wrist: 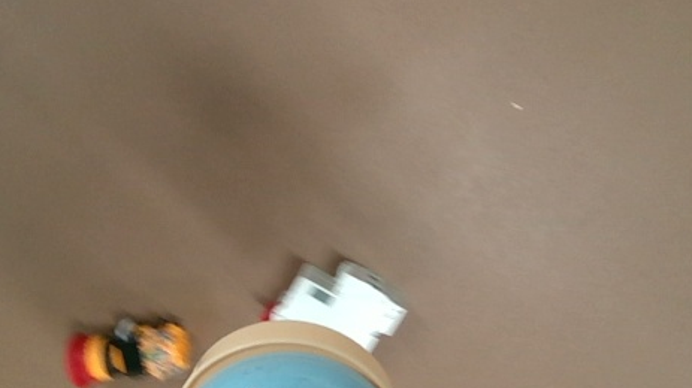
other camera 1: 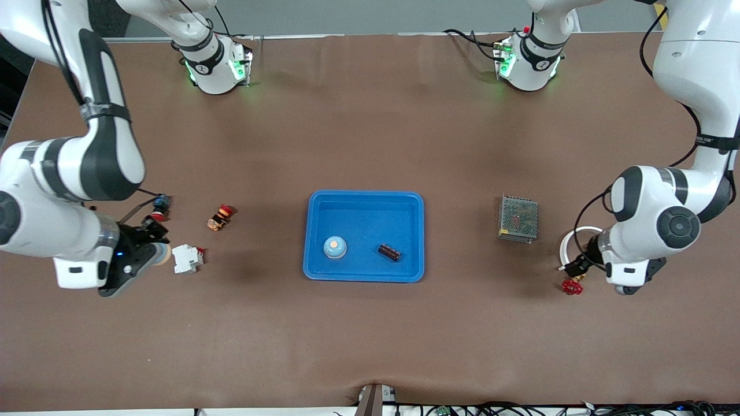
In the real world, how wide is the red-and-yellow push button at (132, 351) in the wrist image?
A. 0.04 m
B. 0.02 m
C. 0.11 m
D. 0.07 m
A
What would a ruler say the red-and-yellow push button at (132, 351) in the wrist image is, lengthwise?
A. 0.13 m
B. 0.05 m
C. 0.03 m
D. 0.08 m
D
